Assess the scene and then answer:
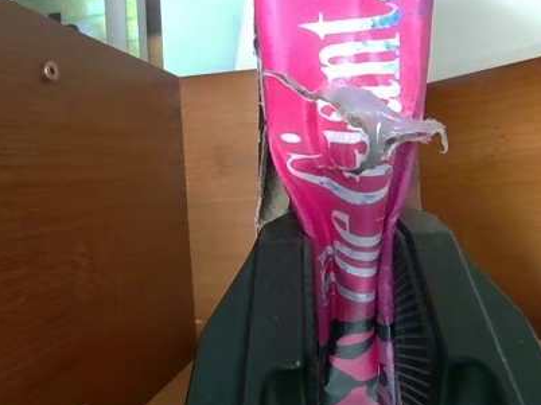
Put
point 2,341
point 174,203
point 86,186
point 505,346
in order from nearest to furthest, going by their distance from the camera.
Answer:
1. point 505,346
2. point 2,341
3. point 86,186
4. point 174,203

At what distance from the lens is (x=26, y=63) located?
0.627 ft

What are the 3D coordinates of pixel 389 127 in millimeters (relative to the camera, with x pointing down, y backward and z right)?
(-10, -72, 16)

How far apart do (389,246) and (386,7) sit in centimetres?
3.6

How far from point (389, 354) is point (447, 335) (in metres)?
0.023

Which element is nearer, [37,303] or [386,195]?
[386,195]

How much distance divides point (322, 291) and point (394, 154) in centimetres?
2.5

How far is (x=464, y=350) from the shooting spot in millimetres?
63

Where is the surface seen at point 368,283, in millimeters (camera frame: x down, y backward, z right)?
(12, -81, 15)

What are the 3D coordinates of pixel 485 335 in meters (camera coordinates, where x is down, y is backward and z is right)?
(0.017, -0.065, 0.027)

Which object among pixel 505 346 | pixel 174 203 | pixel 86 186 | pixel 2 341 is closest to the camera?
pixel 505 346

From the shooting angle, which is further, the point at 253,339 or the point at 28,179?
the point at 28,179

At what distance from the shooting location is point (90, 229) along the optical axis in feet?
0.759

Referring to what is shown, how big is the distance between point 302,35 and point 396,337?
4.8 centimetres

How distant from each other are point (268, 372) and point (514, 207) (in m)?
0.305

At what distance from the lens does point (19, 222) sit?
190 mm

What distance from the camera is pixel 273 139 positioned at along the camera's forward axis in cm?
8.1

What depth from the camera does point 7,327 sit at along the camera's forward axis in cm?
18.4

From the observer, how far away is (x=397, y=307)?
80mm

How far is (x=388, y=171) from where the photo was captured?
0.075 m

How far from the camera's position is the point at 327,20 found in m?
0.074

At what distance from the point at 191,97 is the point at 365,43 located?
0.247m

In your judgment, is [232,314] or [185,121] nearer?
[232,314]
